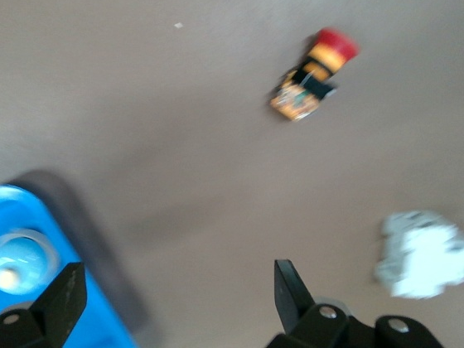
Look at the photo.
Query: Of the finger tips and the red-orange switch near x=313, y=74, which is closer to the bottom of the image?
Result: the finger tips
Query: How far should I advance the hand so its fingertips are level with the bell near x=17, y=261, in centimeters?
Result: 13.9 centimeters
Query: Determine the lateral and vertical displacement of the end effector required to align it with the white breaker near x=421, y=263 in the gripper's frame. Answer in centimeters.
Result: right 22.7 centimeters, then down 6.7 centimeters
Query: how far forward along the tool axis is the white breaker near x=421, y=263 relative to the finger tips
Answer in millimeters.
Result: 136 millimeters
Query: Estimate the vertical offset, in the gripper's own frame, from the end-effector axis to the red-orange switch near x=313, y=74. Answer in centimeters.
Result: up 11.0 centimeters
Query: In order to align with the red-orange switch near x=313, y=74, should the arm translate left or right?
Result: right
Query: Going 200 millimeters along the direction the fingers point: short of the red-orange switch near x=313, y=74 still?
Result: no
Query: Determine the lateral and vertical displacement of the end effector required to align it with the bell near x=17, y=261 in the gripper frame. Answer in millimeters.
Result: left 165 millimeters, then down 64 millimeters
